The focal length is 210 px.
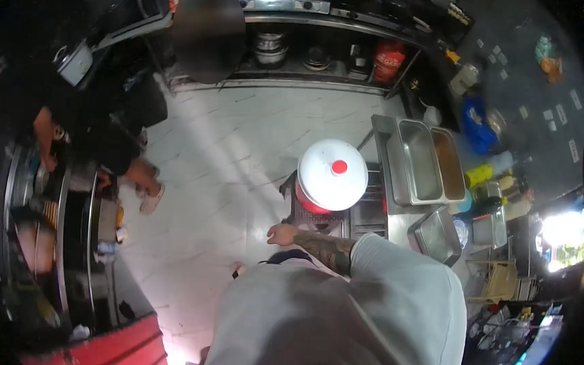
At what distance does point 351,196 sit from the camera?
740 millimetres

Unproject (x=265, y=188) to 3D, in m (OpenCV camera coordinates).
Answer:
(-0.191, 0.042, 1.512)

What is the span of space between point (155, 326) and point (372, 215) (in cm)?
193.9

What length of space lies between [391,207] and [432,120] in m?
1.212

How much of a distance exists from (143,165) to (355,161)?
1.586 meters

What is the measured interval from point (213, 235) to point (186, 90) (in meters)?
1.257

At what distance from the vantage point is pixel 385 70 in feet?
5.125

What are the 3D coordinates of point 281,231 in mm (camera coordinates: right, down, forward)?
(-32, 154, 642)

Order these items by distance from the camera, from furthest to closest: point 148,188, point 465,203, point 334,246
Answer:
point 148,188, point 465,203, point 334,246

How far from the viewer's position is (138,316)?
3.533ft

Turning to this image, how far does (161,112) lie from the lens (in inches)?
59.73

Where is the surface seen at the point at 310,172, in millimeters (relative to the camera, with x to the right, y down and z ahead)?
(63, -36, 732)

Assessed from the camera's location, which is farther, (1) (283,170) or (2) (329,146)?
(1) (283,170)

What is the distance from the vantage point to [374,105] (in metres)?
1.874

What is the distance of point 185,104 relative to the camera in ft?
5.153

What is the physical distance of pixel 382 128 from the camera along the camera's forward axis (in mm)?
842

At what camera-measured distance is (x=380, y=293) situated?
0.663 feet

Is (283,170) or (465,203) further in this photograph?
(283,170)

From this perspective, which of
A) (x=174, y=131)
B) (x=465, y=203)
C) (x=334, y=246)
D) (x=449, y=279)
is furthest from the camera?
(x=174, y=131)

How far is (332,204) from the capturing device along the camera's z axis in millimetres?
729

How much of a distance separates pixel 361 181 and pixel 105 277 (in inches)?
80.34

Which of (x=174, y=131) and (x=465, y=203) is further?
(x=174, y=131)

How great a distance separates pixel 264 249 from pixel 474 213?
1301 millimetres
